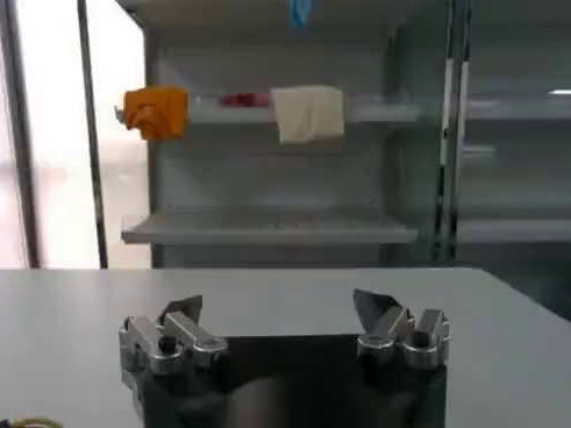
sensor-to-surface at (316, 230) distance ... 1.19 meters.
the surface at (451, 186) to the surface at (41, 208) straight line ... 1.76 meters.
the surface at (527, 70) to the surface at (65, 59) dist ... 1.86 meters.
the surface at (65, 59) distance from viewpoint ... 1.66 meters.
